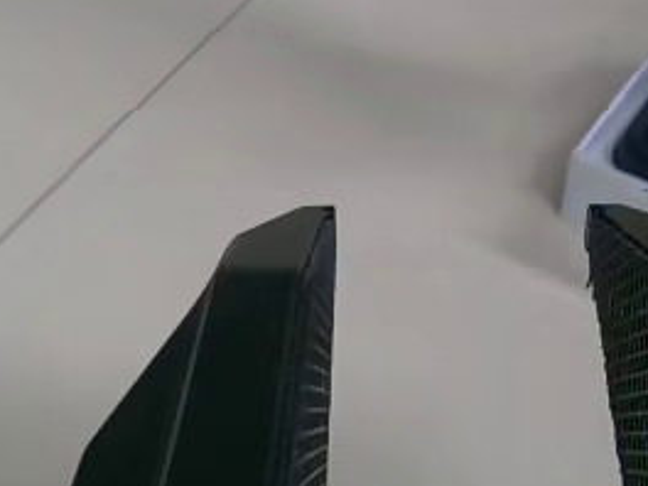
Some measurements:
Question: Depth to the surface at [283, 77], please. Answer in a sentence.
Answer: The surface at [283, 77] has a depth from the camera of 0.274 m.

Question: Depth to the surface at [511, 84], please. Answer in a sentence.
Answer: The surface at [511, 84] has a depth from the camera of 0.267 m.

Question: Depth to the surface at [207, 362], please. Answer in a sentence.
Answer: The surface at [207, 362] has a depth from the camera of 0.072 m.

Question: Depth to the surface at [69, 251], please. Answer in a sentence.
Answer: The surface at [69, 251] has a depth from the camera of 0.229 m.

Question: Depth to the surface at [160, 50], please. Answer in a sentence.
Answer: The surface at [160, 50] has a depth from the camera of 0.285 m.

